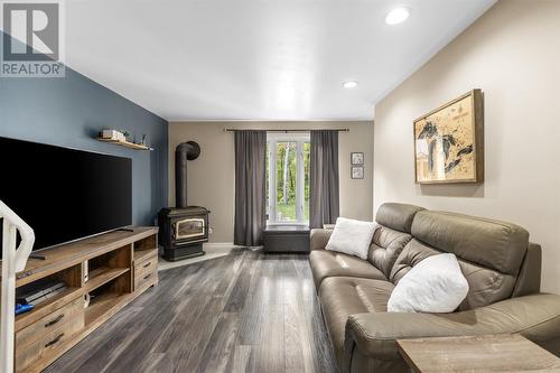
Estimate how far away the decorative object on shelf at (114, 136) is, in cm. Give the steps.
Opposite edges: (98, 134), (126, 136)
Real span ~ 30.7 cm
Apparent span = sqrt((126 - 98)**2 + (136 - 134)**2) = 28 px
Focal length ~ 260 px
Depth = focal length * real span / apparent span = 260 * 30.7 / 28 = 285.1 cm
